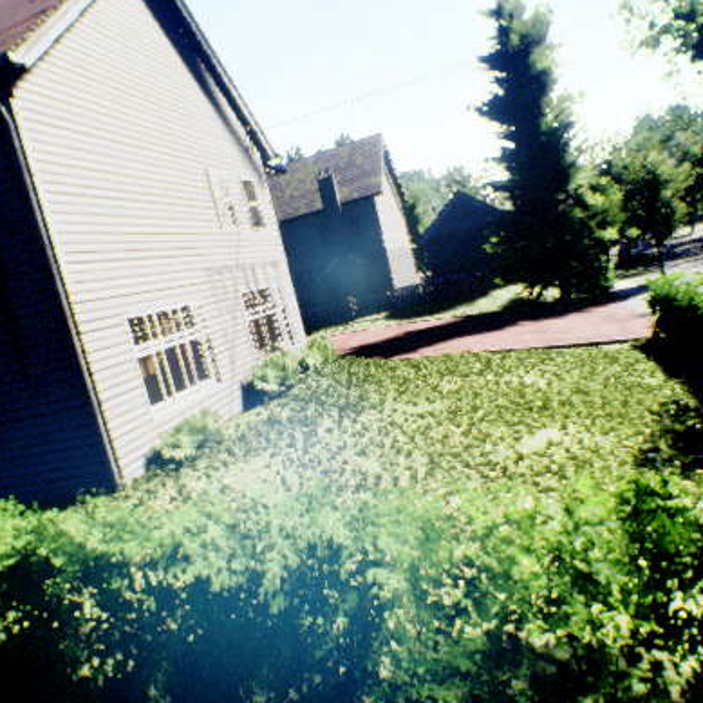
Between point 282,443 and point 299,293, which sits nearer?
point 282,443

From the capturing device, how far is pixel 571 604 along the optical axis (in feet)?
12.8

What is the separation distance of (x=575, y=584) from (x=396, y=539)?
120 centimetres

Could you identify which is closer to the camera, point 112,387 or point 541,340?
point 112,387

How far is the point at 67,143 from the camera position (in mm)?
9793

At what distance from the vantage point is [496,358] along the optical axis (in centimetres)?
1705

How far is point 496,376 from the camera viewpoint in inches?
584

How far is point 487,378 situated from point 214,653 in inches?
444

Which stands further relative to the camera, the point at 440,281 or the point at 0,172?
the point at 440,281

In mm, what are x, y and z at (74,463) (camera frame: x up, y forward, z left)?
(-1922, 9745, 4756)

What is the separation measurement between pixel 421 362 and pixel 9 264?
11.7 meters

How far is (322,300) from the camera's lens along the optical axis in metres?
37.4

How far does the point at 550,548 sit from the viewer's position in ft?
15.9

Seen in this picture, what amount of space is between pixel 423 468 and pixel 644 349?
9425 mm

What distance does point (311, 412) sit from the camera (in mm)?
11865

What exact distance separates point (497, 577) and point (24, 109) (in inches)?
379

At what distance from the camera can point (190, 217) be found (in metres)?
13.4

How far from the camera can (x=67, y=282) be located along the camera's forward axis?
913 cm

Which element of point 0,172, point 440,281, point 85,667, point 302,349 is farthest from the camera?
point 440,281

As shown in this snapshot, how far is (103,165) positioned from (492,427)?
343 inches

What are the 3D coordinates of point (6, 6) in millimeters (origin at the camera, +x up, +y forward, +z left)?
(7573, 12284, 7584)

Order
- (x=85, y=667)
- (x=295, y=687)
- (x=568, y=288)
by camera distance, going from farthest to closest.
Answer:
(x=568, y=288), (x=85, y=667), (x=295, y=687)

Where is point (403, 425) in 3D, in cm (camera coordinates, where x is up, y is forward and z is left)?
(-147, 1153, -102)
